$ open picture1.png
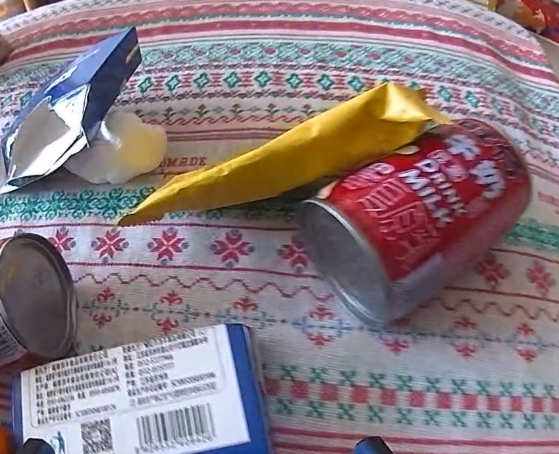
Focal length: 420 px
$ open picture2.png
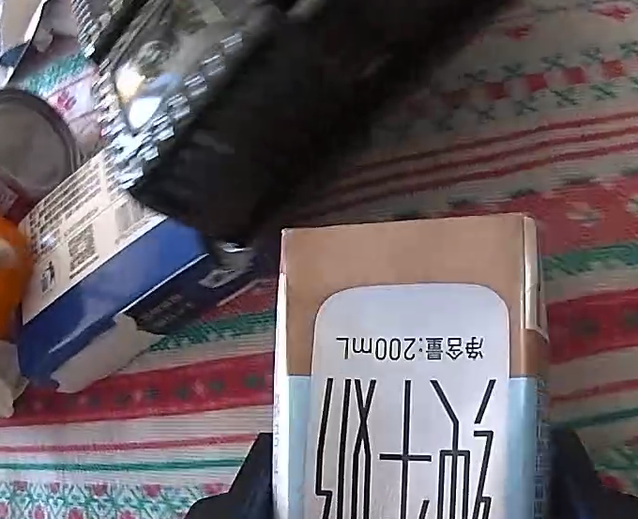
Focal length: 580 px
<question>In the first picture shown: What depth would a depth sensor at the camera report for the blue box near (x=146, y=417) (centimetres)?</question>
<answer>About 11.5 centimetres.</answer>
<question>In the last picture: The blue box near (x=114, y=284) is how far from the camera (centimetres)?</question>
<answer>About 15.2 centimetres.</answer>
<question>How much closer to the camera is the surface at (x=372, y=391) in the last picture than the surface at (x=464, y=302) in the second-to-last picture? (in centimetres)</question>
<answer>6.5 centimetres.</answer>
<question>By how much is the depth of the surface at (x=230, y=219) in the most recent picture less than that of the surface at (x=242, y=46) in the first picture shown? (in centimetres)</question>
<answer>13.8 centimetres.</answer>
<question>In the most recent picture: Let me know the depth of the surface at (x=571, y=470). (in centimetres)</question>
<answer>About 9.0 centimetres.</answer>
